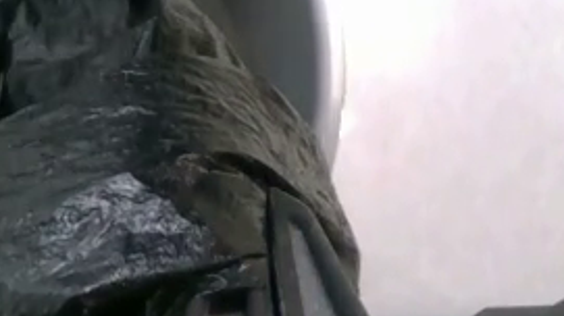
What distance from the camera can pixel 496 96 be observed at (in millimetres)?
580

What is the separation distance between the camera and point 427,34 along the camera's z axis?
55.7 cm

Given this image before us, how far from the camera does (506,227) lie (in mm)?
573

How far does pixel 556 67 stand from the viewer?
61.0cm

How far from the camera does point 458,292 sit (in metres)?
0.55

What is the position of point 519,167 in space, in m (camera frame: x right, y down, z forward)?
(0.191, 0.010, 0.584)

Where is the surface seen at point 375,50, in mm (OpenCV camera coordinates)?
(68, -79, 537)

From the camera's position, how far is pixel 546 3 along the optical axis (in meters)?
0.61

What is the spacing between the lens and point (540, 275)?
0.58 metres

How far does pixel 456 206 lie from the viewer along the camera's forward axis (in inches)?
21.80

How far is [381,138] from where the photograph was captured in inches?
20.93

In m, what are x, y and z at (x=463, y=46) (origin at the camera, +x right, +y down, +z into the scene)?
(0.140, -0.086, 0.570)
